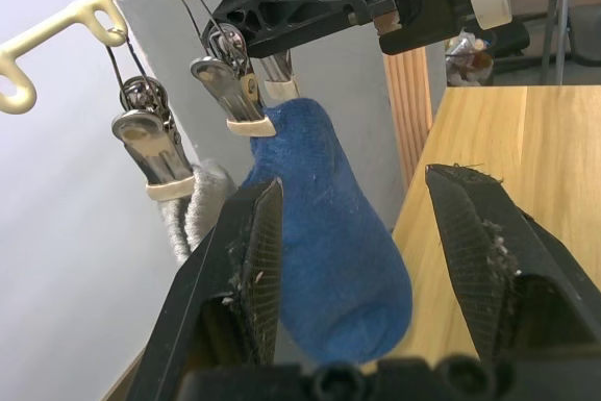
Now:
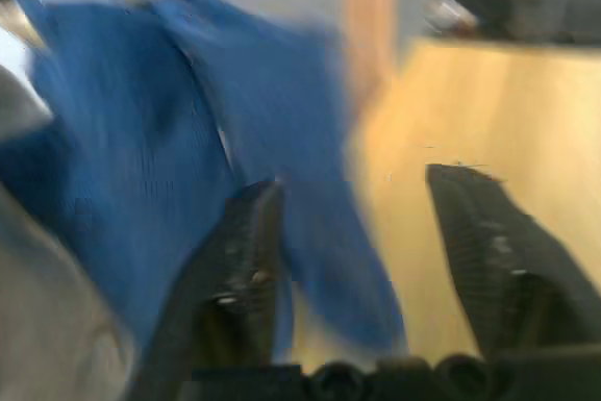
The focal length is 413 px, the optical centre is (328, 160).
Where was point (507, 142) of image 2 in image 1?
[538, 165]
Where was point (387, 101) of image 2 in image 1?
[428, 141]
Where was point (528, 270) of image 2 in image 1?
on the gripper
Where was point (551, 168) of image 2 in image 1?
[579, 184]
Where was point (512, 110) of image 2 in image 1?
[537, 137]
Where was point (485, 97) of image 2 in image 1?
[512, 128]
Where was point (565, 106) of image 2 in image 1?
[582, 128]
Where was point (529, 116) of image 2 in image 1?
[553, 140]
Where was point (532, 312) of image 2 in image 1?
on the gripper
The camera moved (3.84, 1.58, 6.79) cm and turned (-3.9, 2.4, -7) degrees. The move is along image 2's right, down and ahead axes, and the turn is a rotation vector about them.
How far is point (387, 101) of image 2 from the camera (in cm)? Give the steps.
Same point in image 1: (428, 141)
Lens distortion: small
Without the rotation = (428, 141) rotated by (3.9, -2.4, 7) degrees = (414, 124)
Disparity in x = 414 - 387 = 27 px
Pixels from centre = 414 - 328 = 86 px
Depth = (focal length * move right - pixels from centre * move ahead) / disparity = (413 * 3.84 - 86 * 6.79) / 27 = (1585.92 - 583.94) / 27 = 1001.98 / 27 = 37.1 cm
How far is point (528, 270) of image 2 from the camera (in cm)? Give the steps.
Same point in image 1: it moves with the camera, so can't triangulate
Estimated depth: about 6.6 cm
